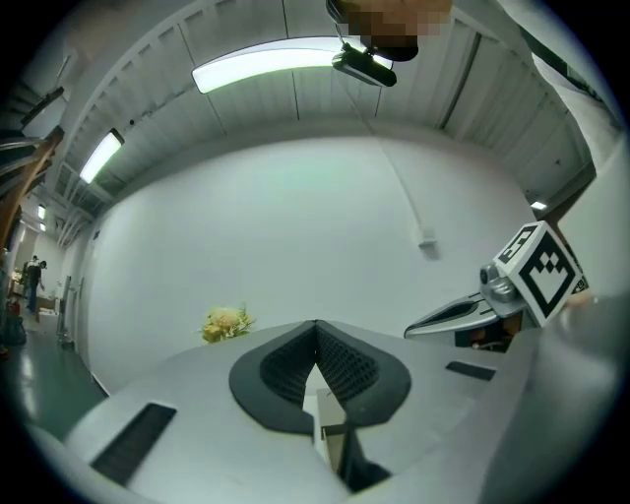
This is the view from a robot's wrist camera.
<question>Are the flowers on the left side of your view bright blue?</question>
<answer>No, they're pale yellow.</answer>
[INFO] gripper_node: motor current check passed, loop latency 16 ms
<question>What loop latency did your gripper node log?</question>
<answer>The gripper node logged a loop latency of 16 ms.</answer>
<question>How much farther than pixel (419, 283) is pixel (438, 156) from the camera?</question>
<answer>Around 29.0 cm.</answer>
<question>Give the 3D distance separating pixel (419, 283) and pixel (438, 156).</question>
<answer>Around 105.4 cm.</answer>
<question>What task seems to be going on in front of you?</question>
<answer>Two grippers seem to be in use for a handling task near some yellow flowers, but the exact goal isn't clear.</answer>
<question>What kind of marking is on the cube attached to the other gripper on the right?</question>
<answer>Black and white square fiducial patterns</answer>
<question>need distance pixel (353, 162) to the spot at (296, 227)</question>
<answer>Around 55.1 cm.</answer>
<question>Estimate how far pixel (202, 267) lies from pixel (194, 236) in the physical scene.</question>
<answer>Around 21.3 cm.</answer>
